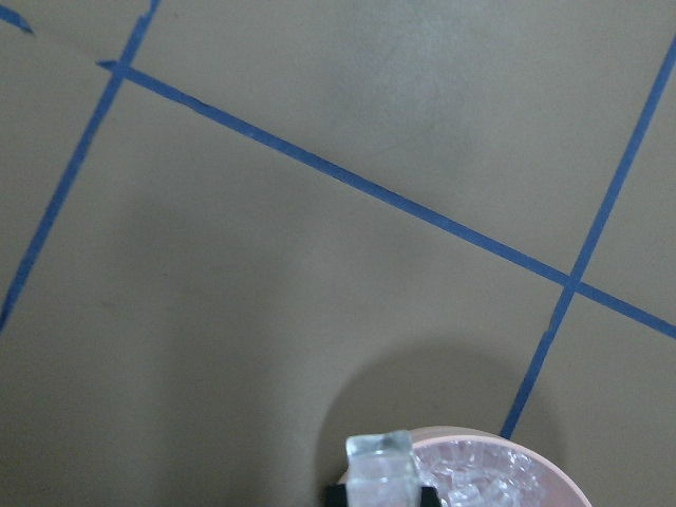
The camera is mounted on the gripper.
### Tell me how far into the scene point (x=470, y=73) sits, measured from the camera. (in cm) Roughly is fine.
Approximately 40 cm.

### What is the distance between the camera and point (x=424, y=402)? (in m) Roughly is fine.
Its depth is about 0.40 m.

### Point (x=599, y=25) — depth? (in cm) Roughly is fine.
Maybe 41 cm.

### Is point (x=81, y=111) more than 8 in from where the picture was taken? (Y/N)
Y

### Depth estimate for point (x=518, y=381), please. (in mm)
The camera is 403 mm from point (x=518, y=381).

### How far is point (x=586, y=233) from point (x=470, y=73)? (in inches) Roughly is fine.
Estimated: 6 in.

